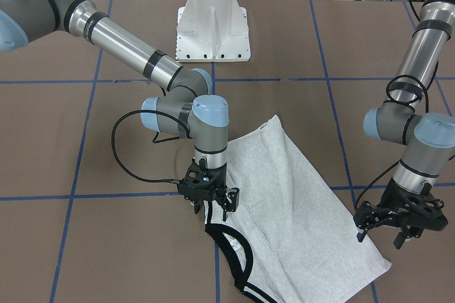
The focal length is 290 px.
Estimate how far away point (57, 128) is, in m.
0.90
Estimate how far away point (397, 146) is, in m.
0.92
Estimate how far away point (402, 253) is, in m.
0.78
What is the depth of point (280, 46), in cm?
107.5
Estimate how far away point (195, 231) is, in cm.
78.5
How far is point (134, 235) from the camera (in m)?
0.78
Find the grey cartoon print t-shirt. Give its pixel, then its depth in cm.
(299, 247), 77.0 cm
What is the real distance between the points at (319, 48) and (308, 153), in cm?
44.1
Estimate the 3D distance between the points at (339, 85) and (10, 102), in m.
1.08
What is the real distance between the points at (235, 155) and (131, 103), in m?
0.38
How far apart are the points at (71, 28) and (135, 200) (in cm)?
46.0
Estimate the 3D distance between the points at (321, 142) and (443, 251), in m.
0.44
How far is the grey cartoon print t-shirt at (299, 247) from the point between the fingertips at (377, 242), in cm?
18.9
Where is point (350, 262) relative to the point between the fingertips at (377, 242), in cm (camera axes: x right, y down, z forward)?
-4.3, 6.9, 5.4
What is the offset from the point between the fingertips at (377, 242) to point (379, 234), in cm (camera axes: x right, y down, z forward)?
6.1, 1.0, 11.1
